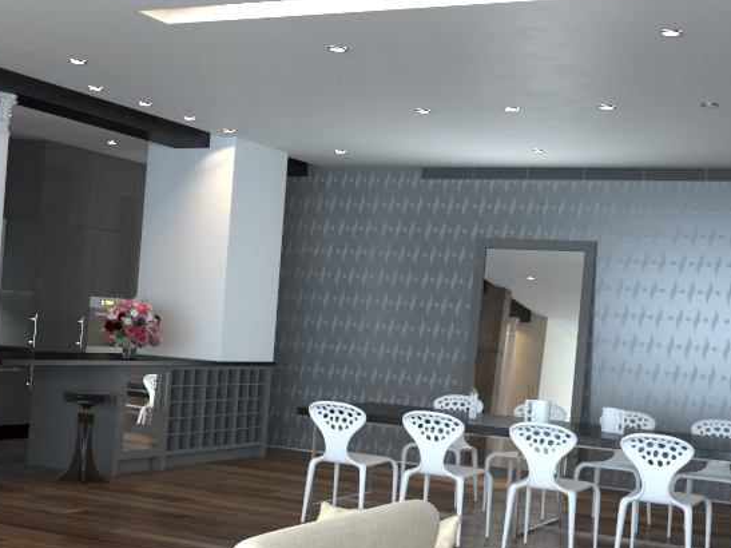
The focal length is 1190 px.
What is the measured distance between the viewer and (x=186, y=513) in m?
8.02

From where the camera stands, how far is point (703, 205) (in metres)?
10.7

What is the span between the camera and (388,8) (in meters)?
6.18

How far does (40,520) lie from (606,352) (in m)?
5.65

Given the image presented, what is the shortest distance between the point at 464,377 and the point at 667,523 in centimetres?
296

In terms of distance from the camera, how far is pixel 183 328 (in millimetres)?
11009

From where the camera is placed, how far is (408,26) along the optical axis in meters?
6.48

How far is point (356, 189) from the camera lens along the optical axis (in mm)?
12359

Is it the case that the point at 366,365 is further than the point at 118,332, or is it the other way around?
the point at 366,365

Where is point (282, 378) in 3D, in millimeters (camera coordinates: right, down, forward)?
(-878, 1114, 12600)

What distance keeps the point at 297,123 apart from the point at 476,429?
330cm

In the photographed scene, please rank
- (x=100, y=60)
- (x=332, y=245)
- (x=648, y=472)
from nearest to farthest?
(x=648, y=472)
(x=100, y=60)
(x=332, y=245)

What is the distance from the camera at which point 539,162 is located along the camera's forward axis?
11143 millimetres

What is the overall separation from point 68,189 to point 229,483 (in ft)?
13.6

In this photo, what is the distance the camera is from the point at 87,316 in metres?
12.6

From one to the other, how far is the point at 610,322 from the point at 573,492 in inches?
161

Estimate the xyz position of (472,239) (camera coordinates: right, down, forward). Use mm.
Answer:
(1060, -337, 11720)

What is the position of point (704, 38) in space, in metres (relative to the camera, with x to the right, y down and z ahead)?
(1.81, -1.26, 6.28)

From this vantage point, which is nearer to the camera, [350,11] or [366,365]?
[350,11]

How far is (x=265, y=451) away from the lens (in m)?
11.7

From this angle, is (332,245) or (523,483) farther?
(332,245)

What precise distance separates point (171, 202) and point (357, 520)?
8975 millimetres

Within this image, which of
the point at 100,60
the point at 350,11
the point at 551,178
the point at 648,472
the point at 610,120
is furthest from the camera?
the point at 551,178
